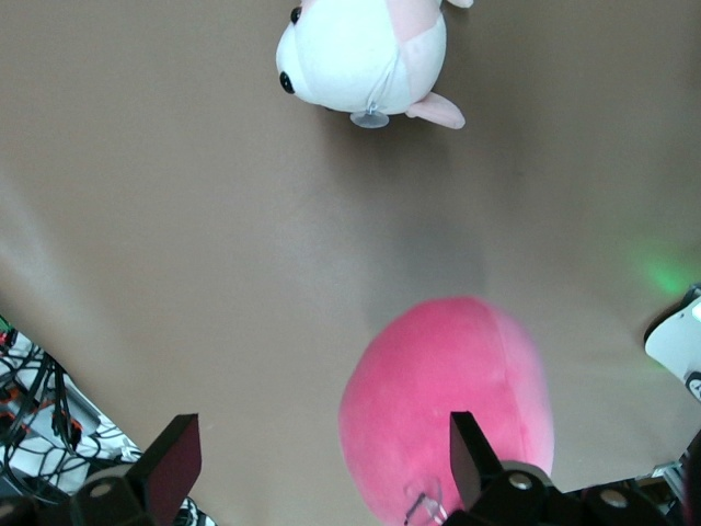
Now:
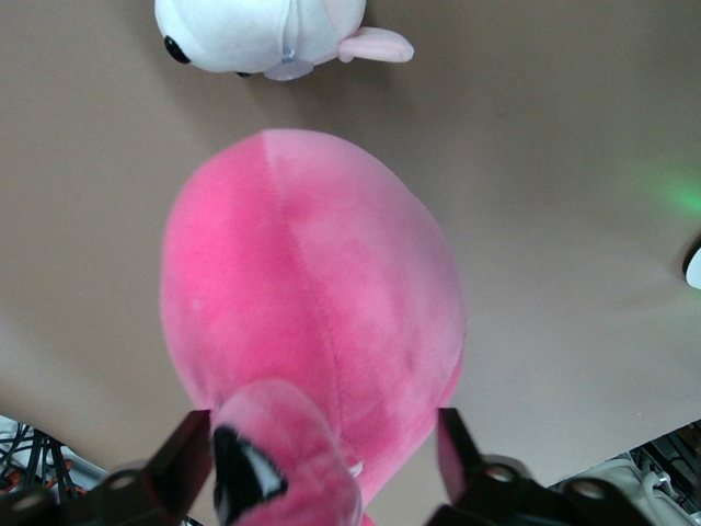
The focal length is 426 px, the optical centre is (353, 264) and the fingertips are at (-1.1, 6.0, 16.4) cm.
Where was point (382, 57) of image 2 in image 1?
[439, 122]
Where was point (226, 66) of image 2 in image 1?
[321, 102]
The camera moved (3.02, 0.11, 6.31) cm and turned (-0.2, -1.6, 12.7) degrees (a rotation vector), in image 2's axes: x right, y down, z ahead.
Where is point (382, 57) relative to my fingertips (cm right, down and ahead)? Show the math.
Match in image 1: (439, 122)
Lens distortion: small
Corrected for the turn = (439, 122) rotated by (0.2, 1.6, -12.7) degrees = (418, 103)
Shift in y = 103 - 57 = 46 px
Pixels from centre = 103 - 264 = -161 px
Depth = (focal length × move down - pixels from centre × move ahead) / shift = (426 × 0.11 - (-161) × 6.31) / 46 = (46.86 - (-1015.91)) / 46 = 1062.77 / 46 = 23.1 cm
Right of the camera = (x - centre x) × depth / focal length = (382 - 353) × 23.1 / 426 = 1.6 cm
Down from the camera = (y - centre y) × depth / focal length = (57 - 264) × 23.1 / 426 = -11.2 cm
Offset = (right, down, depth) - fingertips = (1.6, -11.2, 23.1) - (-1.1, 6.0, 16.4) = (2.7, -17.2, 6.7) cm
Is that point where the fingertips would close? no
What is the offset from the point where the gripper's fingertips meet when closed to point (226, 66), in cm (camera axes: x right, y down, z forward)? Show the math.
Match in image 1: (321, 102)
Lens distortion: small
Corrected for the turn = (321, 102) rotated by (0.2, 1.6, -12.7) degrees = (298, 110)
Shift in x = 298 - 226 = 72 px
Pixels from centre = 298 - 353 = -55 px
Depth = (focal length × move right - pixels from centre × move ahead) / shift = (426 × 3.02 - (-55) × 6.31) / 72 = (1286.52 - (-347.05)) / 72 = 1633.57 / 72 = 22.7 cm
Right of the camera = (x - centre x) × depth / focal length = (226 - 353) × 22.7 / 426 = -6.8 cm
Down from the camera = (y - centre y) × depth / focal length = (66 - 264) × 22.7 / 426 = -10.6 cm
Offset = (right, down, depth) - fingertips = (-6.8, -10.6, 22.7) - (-1.1, 6.0, 16.4) = (-5.7, -16.6, 6.3) cm
Is that point where the fingertips would close? no
